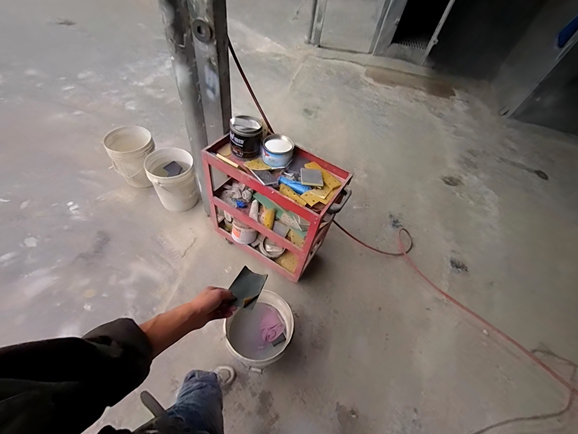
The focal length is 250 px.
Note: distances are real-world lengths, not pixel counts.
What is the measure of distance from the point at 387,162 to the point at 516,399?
1.87 m

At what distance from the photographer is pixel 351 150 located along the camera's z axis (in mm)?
2552

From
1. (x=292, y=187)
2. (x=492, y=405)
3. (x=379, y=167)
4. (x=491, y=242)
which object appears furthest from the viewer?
(x=379, y=167)

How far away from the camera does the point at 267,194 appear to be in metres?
1.09

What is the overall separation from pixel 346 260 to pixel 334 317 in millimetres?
433

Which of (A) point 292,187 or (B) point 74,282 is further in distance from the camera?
(B) point 74,282

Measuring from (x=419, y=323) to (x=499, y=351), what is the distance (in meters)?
0.45

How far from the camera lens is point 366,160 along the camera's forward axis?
97.14 inches

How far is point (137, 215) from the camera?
180.1cm

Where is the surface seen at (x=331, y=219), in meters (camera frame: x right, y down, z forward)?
(0.236, 0.013, 1.410)

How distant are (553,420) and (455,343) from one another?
0.49 m

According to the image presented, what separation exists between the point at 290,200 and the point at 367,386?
3.411ft

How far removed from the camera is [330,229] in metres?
1.89

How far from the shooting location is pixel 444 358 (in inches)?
55.73

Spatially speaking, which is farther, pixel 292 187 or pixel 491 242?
pixel 491 242

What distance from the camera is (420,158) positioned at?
245.1cm

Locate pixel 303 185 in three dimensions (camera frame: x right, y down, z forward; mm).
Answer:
(64, -143, 1139)

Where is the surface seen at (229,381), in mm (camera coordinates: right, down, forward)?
(-285, 789, 1219)

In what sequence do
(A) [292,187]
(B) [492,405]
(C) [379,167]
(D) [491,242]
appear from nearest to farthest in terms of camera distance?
(A) [292,187]
(B) [492,405]
(D) [491,242]
(C) [379,167]

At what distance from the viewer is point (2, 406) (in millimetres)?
174

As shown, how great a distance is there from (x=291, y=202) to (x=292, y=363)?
2.825ft

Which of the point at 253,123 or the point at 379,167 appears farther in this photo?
the point at 379,167

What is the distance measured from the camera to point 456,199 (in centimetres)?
212.2
